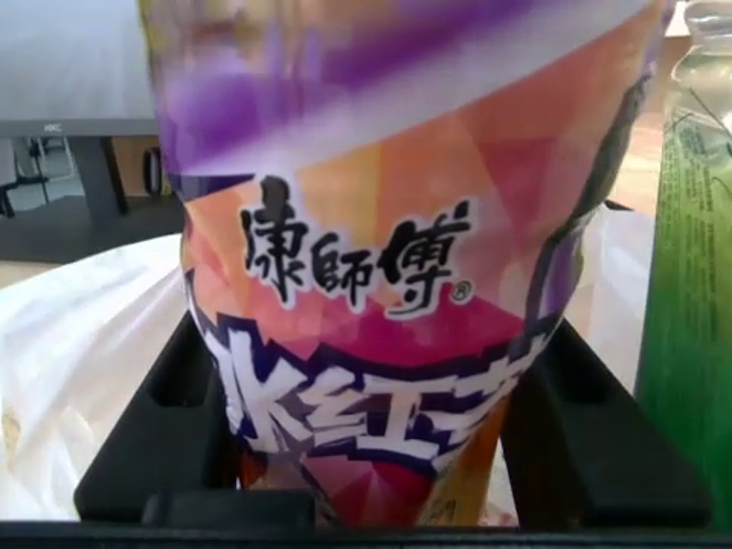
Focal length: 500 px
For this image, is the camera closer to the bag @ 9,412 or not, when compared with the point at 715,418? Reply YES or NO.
NO
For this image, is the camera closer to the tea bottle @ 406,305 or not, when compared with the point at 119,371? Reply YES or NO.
YES
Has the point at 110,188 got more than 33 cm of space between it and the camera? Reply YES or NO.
YES
